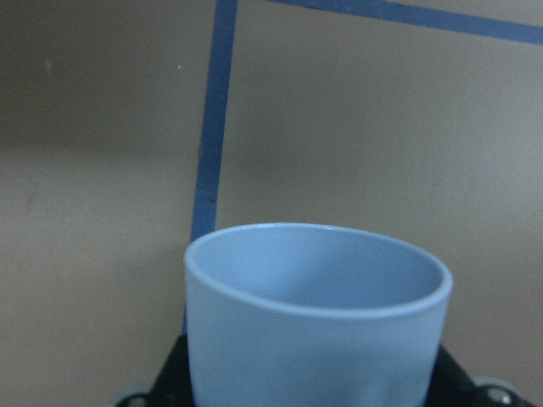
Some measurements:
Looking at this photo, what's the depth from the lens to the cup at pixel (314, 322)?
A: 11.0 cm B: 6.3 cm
A: 11.0 cm

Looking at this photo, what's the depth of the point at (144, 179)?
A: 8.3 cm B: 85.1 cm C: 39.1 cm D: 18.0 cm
D: 18.0 cm

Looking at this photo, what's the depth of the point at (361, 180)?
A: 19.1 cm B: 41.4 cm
A: 19.1 cm

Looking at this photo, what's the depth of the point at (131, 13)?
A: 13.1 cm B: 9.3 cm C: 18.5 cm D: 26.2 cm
C: 18.5 cm

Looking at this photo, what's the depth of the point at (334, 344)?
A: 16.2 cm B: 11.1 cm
B: 11.1 cm

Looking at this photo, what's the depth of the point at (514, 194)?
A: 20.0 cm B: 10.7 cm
A: 20.0 cm

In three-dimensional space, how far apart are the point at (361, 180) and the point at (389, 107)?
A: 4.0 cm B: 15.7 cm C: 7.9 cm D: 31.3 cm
A: 4.0 cm

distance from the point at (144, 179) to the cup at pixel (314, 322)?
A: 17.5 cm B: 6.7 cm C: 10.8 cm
C: 10.8 cm

